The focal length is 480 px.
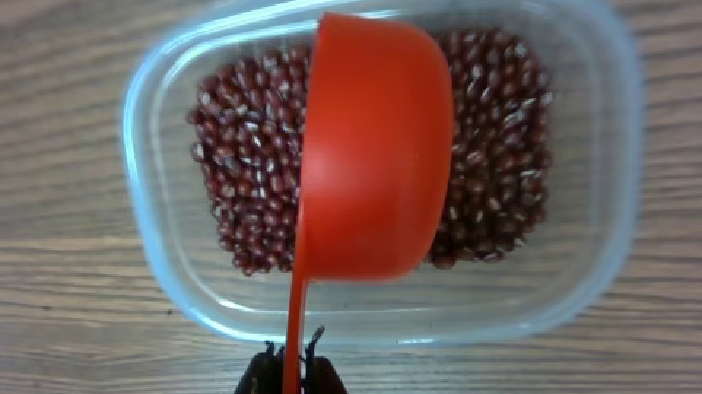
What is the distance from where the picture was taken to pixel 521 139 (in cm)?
18.1

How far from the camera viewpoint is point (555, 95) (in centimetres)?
20.9

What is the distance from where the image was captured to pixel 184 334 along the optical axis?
0.255m

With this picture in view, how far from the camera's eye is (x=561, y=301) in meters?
0.236

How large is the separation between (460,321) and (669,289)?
94 millimetres

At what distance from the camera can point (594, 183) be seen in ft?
0.719

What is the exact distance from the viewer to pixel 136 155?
5.92 inches

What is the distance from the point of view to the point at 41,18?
21.2cm

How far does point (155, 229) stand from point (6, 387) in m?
0.218

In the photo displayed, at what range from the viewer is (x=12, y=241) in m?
0.246

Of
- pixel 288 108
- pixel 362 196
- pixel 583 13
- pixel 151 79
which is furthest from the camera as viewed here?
pixel 583 13

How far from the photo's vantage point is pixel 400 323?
24.4 cm

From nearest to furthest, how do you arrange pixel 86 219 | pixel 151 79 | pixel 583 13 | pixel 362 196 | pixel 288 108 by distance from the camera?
pixel 362 196, pixel 151 79, pixel 288 108, pixel 583 13, pixel 86 219

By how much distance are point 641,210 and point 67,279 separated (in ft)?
0.954

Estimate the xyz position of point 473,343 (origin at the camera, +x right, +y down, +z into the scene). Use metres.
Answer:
(0.061, 0.074, 0.245)

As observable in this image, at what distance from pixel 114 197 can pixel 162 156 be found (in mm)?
95

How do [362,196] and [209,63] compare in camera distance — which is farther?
[209,63]

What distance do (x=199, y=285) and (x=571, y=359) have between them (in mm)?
193

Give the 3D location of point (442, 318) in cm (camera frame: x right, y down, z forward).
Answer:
(4.5, 6.1, 24.2)

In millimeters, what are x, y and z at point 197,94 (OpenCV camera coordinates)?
(-56, -38, 169)

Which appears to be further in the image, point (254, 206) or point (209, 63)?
point (254, 206)

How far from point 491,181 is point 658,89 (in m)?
0.085

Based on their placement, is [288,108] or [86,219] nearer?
[288,108]
